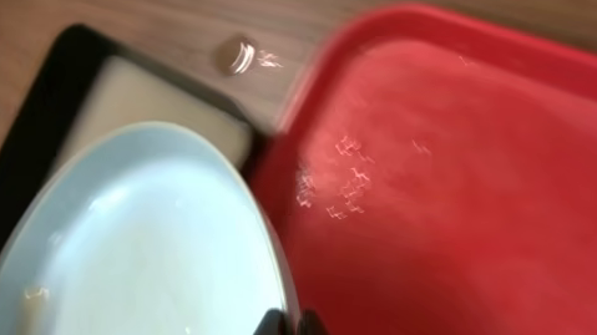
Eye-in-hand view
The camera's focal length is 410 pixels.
From this vantage point, how far off is the red tray at (482,206)?
[1] 146.9 centimetres
[2] 75.9 centimetres
[3] 39.2 centimetres
[4] 20.2 centimetres
[4] 20.2 centimetres
If I drew a straight line from the red tray at (482,206) to the pale aqua plate at (133,282), how long would it be?
[1] 16.7 centimetres
[2] 11.2 centimetres
[1] 16.7 centimetres
What's the distance to the pale aqua plate at (133,282) from the camera position?
[1] 10.7 centimetres
[2] 25.4 centimetres
[3] 16.5 centimetres
[3] 16.5 centimetres
